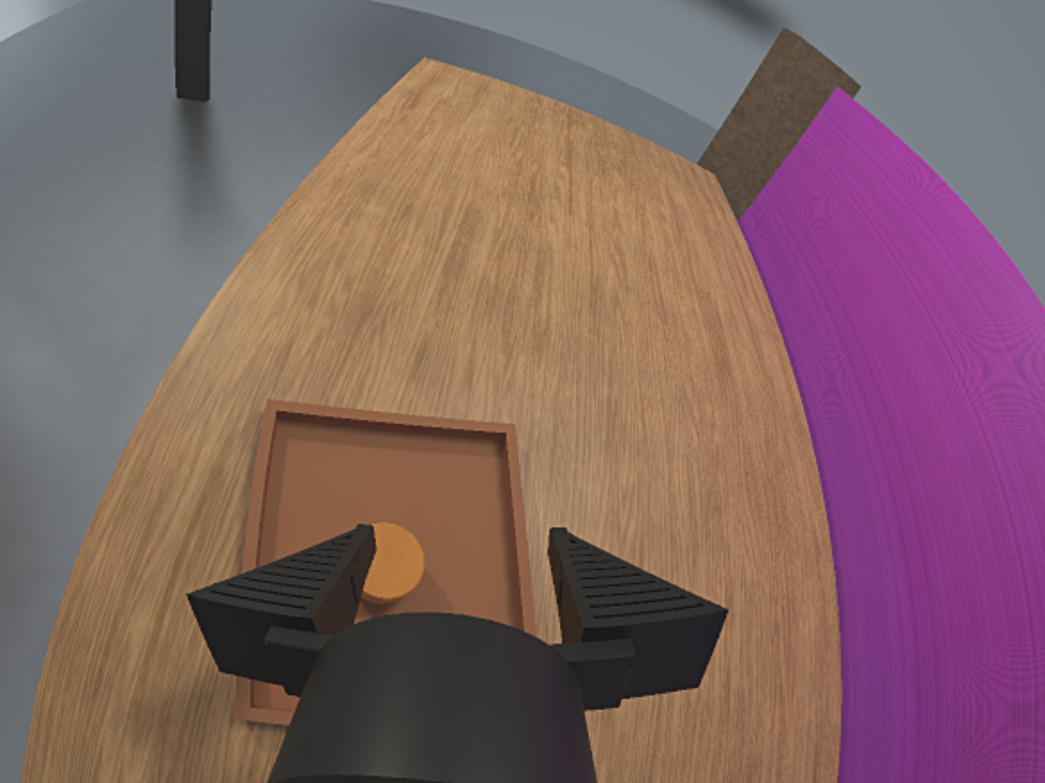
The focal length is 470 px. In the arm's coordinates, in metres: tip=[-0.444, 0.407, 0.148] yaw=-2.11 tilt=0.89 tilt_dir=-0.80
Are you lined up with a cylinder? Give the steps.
Cylinder: pixel (394, 565)
Where the gripper would land, going straight down: (415, 583)
Error right in the picture ≈ -0.012 m
Error up in the picture ≈ 0.008 m
Picture right, in the arm's axes = (cos(yaw), sin(yaw)) = (cos(-2.11), sin(-2.11)) = (-0.513, -0.858)
Picture up, in the arm's axes = (-sin(yaw), cos(yaw)) = (0.858, -0.513)
Move = error right × picture right + error up × picture up = -0.012 × (-0.513, -0.858) + 0.008 × (0.858, -0.513) = (0.013, 0.006) m
New position = tip + move = (-0.444, 0.407) + (0.013, 0.006) = (-0.431, 0.413) m
Length of the move = √(0.013² + 0.006²) = 0.014 m
Lined up (within 0.02 m)? 0.014 < 0.02, so yes
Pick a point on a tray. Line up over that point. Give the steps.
Tray: pixel (403, 485)
Where the gripper would land, going straight down: (415, 583)
Error right in the picture ≈ -0.008 m
Error up in the picture ≈ 0.066 m
Picture right, in the arm's axes = (cos(yaw), sin(yaw)) = (cos(-2.11), sin(-2.11)) = (-0.513, -0.858)
Picture up, in the arm's axes = (-sin(yaw), cos(yaw)) = (0.858, -0.513)
Move = error right × picture right + error up × picture up = -0.008 × (-0.513, -0.858) + 0.066 × (0.858, -0.513) = (0.061, -0.027) m
New position = tip + move = (-0.444, 0.407) + (0.061, -0.027) = (-0.383, 0.380) m
Length of the move = √(0.061² + (-0.027)²) = 0.067 m
Lined up before moving (within 0.02 m)? 0.067 ≥ 0.02, so no
